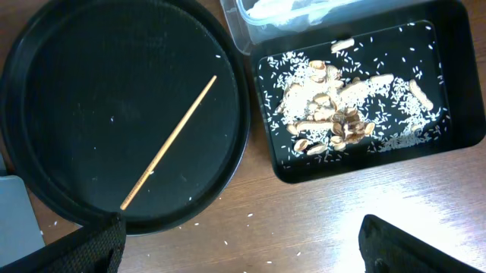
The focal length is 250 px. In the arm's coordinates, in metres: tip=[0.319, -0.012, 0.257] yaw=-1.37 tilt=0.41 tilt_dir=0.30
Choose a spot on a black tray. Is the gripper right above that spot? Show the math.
Black tray: pixel (448, 61)
Where the gripper would land: (249, 156)
Error right in the picture ≈ 0.269 m
Error up in the picture ≈ 0.134 m
Picture right, in the arm's axes = (cos(yaw), sin(yaw)) = (cos(-1.37), sin(-1.37)) = (0.199, -0.980)
Picture up, in the arm's axes = (-sin(yaw), cos(yaw)) = (0.980, 0.199)
Move = error right · picture right + error up · picture up = 0.269 · (0.199, -0.980) + 0.134 · (0.980, 0.199) = (0.185, -0.237) m
Goal = tip + move = (0.319, -0.012) + (0.185, -0.237) = (0.504, -0.249) m
Distance to move = √(0.185² + (-0.237)²) = 0.301 m
Lined up (within 0.02 m)? 0.301 ≥ 0.02, so no
